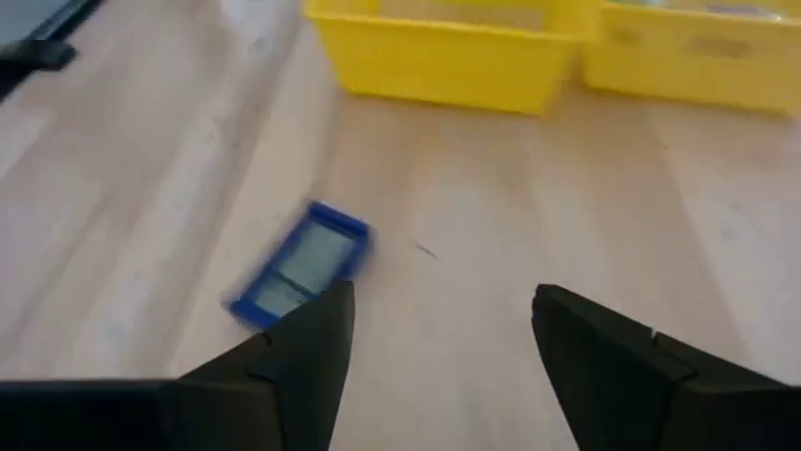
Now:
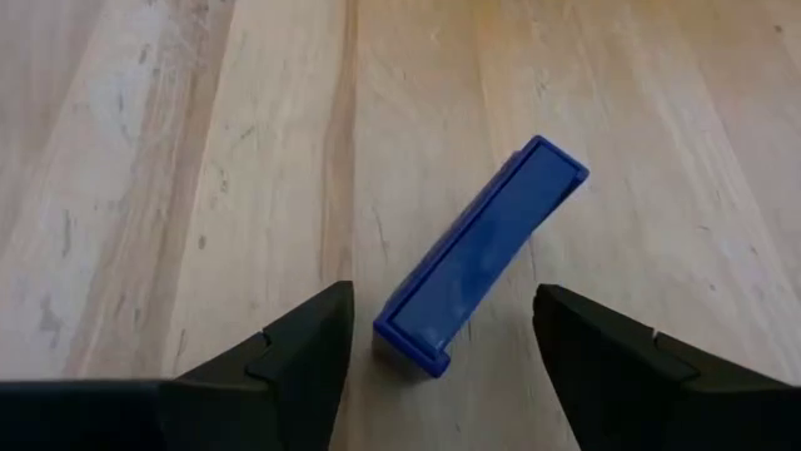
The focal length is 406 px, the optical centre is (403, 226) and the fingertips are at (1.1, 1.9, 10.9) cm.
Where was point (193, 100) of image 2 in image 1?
[222, 203]
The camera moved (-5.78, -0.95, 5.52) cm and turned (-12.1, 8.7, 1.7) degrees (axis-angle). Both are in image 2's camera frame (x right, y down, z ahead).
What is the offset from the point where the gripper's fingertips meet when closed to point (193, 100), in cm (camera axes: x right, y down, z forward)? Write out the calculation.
In image 1: (222, 203)
Lens distortion: small
Corrected for the turn = (222, 203) rotated by (12.1, -8.7, -1.7) degrees = (131, 116)
Disparity in x = 131 - 193 = -62 px
Pixels from centre = 131 - 403 = -272 px
Depth = (focal length * move right - pixels from centre * move ahead) / disparity = (406 * (-5.78) - (-272) * 5.52) / (-62) = (-2346.68 - (-1501.44)) / (-62) = -845.24 / (-62) = 13.6 cm
Right of the camera = (x - centre x) * depth / focal length = (193 - 403) * 13.6 / 406 = -7.0 cm
Down from the camera = (y - centre y) * depth / focal length = (100 - 226) * 13.6 / 406 = -4.2 cm
Offset = (right, down, depth) - fingertips = (-7.0, -4.2, 13.6) - (1.1, 1.9, 10.9) = (-8.1, -6.1, 2.7) cm
Between the fingers? no
